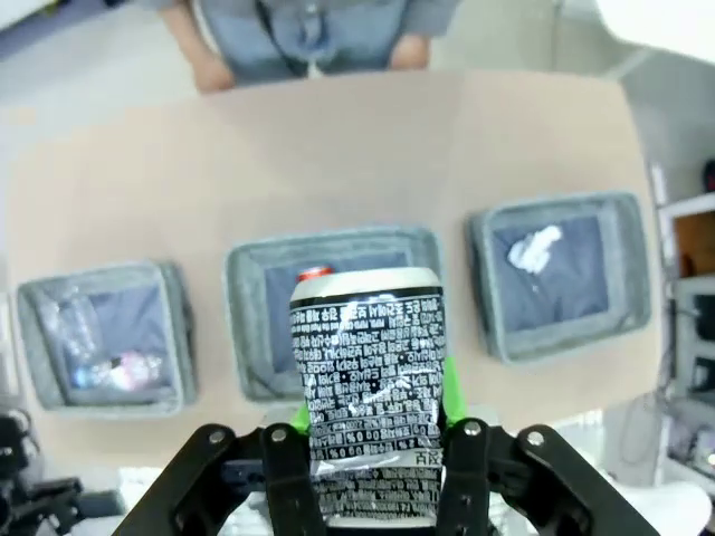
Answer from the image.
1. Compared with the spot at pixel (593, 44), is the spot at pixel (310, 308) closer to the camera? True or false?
true
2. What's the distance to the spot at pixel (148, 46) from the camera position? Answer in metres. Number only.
1.39
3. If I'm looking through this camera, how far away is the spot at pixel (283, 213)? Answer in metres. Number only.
0.59
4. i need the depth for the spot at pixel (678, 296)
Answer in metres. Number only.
1.41
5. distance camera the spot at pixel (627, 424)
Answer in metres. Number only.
1.48
